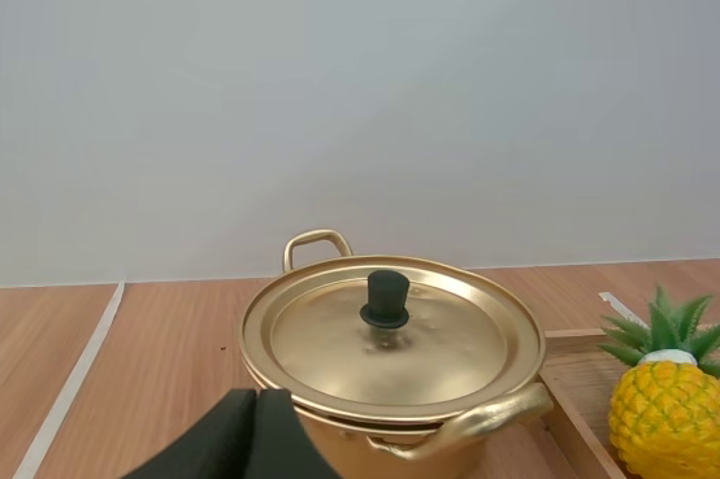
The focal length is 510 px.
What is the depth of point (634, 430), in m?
0.252
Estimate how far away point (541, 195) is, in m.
0.480
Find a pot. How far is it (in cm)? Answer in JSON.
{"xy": [406, 357], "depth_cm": 26.2}
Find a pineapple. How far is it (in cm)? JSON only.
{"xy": [663, 422], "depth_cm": 24.3}
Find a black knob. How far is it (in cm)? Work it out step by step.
Position in the image: (384, 312)
Endpoints: (384, 327), (386, 270)
Span in the image = √((386 − 384)² + (327 − 270)²) = 57 px
True span ≈ 3.2 cm
Depth = focal length × true span ÷ span in the image = 510 × 3.2 ÷ 57 = 28.6 cm
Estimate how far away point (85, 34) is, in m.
0.390
